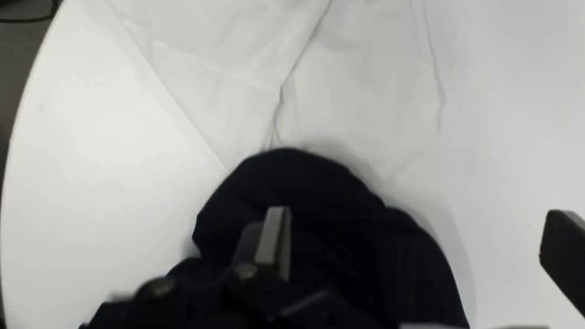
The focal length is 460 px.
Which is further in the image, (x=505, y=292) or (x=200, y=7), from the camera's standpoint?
(x=505, y=292)

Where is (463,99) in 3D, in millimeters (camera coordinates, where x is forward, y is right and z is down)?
(441, 167, -63)

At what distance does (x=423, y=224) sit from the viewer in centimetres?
45.4

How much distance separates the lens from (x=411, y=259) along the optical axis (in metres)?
0.41

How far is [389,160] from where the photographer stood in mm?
441

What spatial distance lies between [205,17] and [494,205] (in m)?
0.33

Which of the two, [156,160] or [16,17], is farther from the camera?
[16,17]

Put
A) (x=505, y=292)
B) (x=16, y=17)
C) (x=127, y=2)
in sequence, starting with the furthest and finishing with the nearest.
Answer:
(x=16, y=17)
(x=505, y=292)
(x=127, y=2)

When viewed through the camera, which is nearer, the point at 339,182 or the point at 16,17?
the point at 339,182

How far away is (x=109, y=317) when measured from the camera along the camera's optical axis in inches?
16.27

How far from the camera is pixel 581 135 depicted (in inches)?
18.05

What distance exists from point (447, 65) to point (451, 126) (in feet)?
0.19

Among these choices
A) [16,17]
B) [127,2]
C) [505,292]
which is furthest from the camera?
[16,17]

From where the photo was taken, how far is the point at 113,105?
1.331ft

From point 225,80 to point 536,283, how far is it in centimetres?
38.3

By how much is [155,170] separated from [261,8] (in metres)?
0.17

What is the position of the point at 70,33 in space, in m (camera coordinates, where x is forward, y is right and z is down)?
(0.394, -0.179, -0.106)

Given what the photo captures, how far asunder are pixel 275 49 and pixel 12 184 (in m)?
0.25

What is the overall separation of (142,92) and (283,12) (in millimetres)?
139

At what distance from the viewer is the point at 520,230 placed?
0.47 m

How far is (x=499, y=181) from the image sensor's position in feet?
1.50

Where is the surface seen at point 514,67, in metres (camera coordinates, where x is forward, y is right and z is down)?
(0.442, 0.218, -0.096)

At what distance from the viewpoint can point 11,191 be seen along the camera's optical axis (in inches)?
15.85
